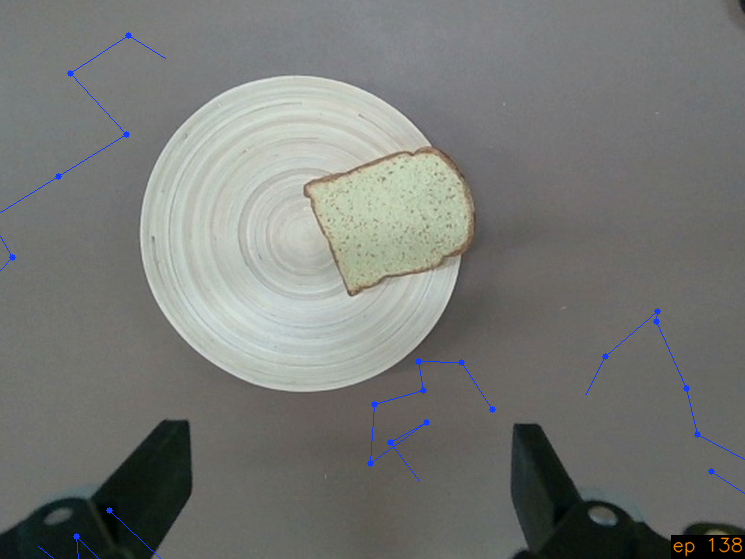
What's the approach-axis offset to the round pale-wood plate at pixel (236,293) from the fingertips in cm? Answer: About 36.7 cm
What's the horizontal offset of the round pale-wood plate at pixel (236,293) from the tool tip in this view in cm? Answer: 13.8 cm left
